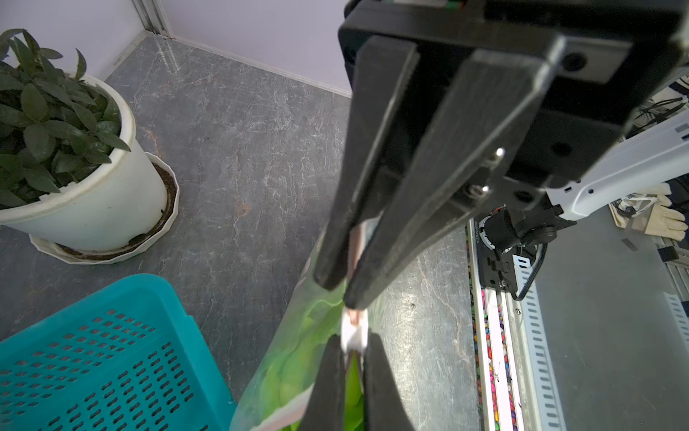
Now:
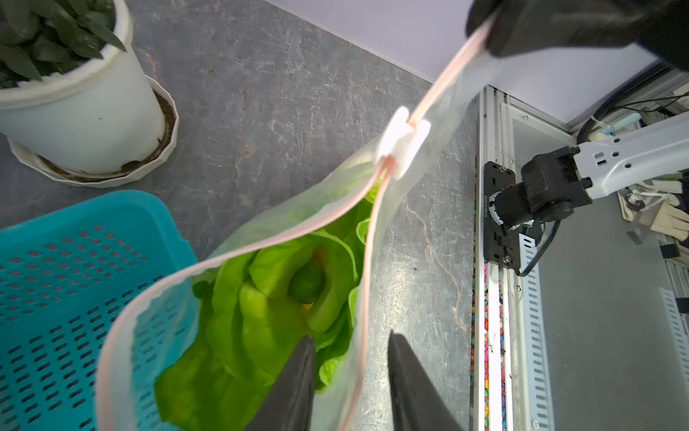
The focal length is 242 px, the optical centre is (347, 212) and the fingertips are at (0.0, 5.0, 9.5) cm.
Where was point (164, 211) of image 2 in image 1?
[169, 290]
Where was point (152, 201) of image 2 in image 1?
[159, 283]
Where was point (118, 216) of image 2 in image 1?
[128, 299]
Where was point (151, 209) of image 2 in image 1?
[158, 290]
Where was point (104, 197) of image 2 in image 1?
[116, 285]
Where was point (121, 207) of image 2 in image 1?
[131, 291]
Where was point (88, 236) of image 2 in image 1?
[101, 321]
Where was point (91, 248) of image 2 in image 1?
[104, 330]
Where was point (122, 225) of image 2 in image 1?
[131, 306]
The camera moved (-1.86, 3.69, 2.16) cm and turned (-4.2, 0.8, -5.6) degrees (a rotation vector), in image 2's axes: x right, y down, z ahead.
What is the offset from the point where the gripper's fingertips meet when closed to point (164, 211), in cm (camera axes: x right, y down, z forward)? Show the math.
In image 1: (169, 290)
Lens distortion: small, but non-square pixels can throw off triangulation
Depth ≈ 21.5 cm
Right of the camera = (x - centre x) × depth / focal length = (164 - 347) × 21.5 / 242 = -16.3 cm
Down from the camera = (y - centre y) × depth / focal length = (211 - 212) × 21.5 / 242 = -0.1 cm
From the fingertips = (right, down, depth) - fingertips = (-16.3, -0.1, 21.5) - (0.0, 5.0, 9.5) = (-16.3, -5.1, 12.0) cm
If I closed now, would that point be between the fingertips? no
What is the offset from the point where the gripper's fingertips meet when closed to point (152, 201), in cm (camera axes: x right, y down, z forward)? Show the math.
In image 1: (159, 283)
Lens distortion: small, but non-square pixels can throw off triangulation
Depth ≈ 21.5 cm
Right of the camera = (x - centre x) × depth / focal length = (152 - 347) × 21.5 / 242 = -17.3 cm
Down from the camera = (y - centre y) × depth / focal length = (201 - 212) × 21.5 / 242 = -1.0 cm
From the fingertips = (right, down, depth) - fingertips = (-17.3, -1.0, 21.5) - (0.0, 5.0, 9.5) = (-17.3, -6.0, 12.0) cm
If I closed now, would that point be between the fingertips? no
